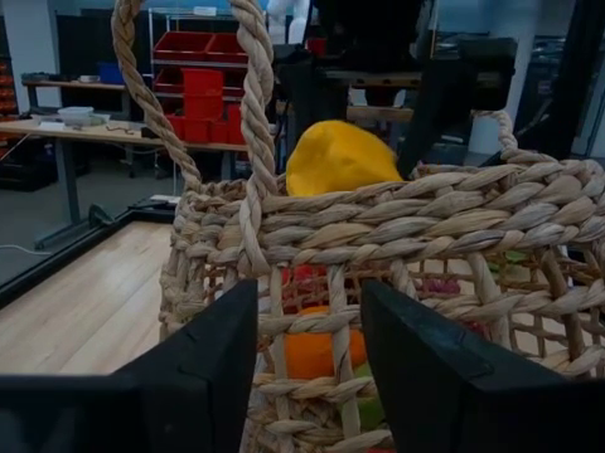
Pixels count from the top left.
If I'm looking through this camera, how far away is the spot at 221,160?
231.5 cm.

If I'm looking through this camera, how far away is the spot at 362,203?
16.5 cm.

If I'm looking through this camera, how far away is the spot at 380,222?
15.7 cm.

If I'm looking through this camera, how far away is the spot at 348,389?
13.6 cm.

